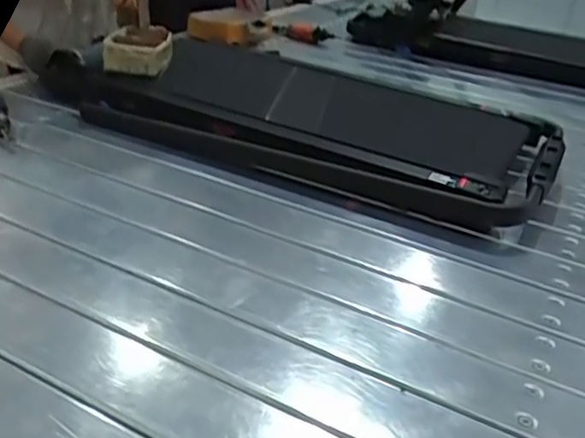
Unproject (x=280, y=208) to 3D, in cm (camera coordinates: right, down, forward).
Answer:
(-2.2, -1.9, 104.9)

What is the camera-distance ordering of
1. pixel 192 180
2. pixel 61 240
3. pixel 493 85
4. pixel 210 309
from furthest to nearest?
pixel 493 85
pixel 192 180
pixel 61 240
pixel 210 309

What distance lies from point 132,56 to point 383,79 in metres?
1.070

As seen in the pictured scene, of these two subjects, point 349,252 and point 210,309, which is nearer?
point 210,309

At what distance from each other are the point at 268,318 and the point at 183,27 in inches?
66.26

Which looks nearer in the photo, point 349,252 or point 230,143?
point 349,252

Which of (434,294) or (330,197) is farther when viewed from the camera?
(330,197)

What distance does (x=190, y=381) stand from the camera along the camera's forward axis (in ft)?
2.140

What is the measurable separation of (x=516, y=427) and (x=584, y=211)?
625mm

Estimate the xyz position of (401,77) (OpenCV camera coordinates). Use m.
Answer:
(0.391, -0.508, 2.159)

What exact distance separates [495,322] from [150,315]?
0.454m

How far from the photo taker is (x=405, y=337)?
29.73 inches

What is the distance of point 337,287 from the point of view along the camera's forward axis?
0.849m

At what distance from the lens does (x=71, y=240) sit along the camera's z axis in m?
0.897

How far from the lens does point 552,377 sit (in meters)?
0.711

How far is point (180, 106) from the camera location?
122.9 cm

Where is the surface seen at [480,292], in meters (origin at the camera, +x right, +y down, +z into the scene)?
(0.271, 0.105, 0.869)

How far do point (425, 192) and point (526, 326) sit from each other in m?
0.310

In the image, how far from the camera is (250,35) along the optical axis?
2.137m

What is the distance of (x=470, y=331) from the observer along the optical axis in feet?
2.546

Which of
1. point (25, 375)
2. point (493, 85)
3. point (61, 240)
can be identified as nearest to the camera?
point (25, 375)

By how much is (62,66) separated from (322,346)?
105.4cm

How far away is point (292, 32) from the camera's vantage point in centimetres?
233.6
